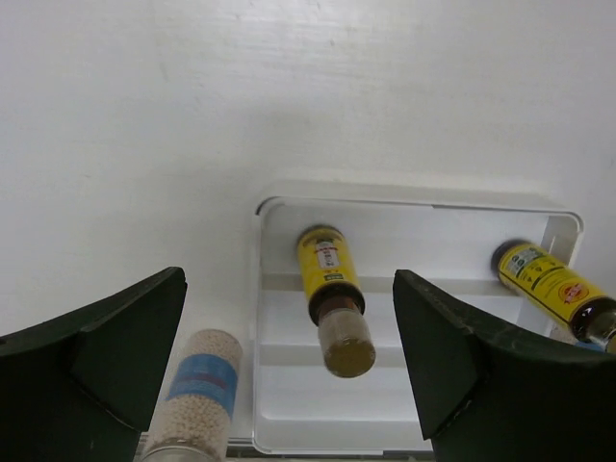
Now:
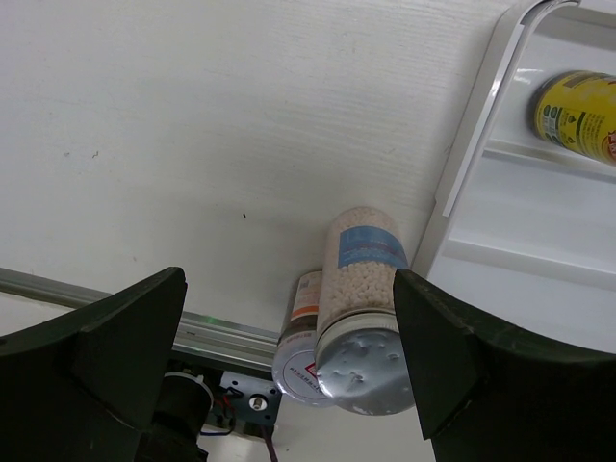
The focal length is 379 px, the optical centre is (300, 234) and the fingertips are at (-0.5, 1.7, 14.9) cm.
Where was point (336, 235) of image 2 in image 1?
[181, 360]
